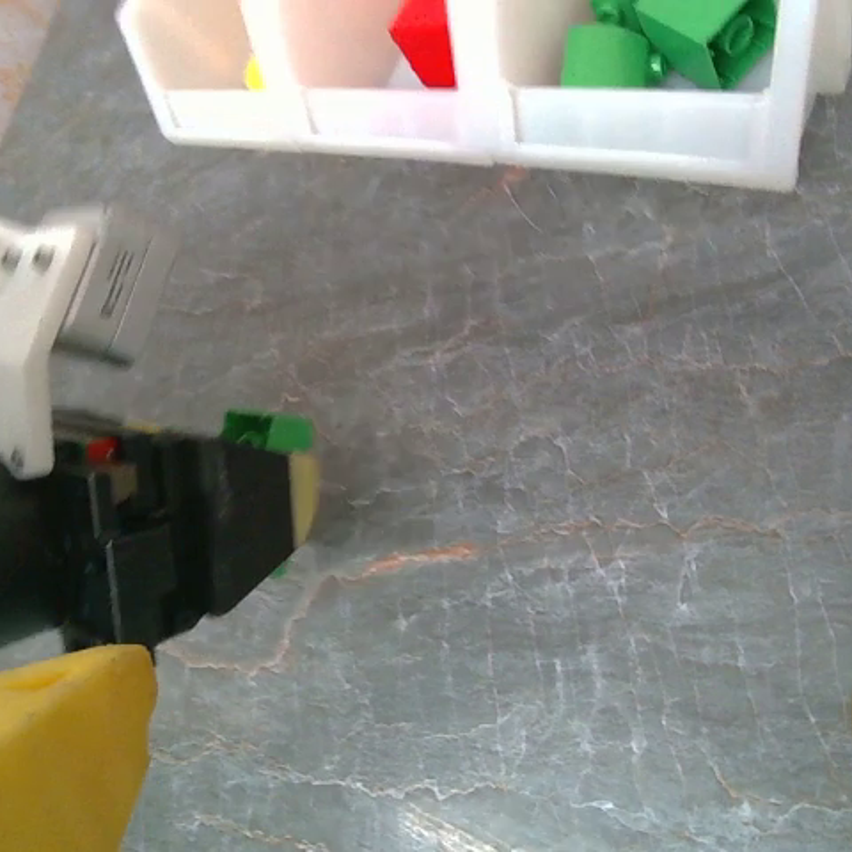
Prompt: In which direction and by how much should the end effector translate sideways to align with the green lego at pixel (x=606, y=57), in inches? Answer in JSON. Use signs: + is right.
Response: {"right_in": 1.5}

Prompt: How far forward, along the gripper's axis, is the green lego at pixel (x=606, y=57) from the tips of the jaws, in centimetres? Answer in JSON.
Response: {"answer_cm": 23.1}

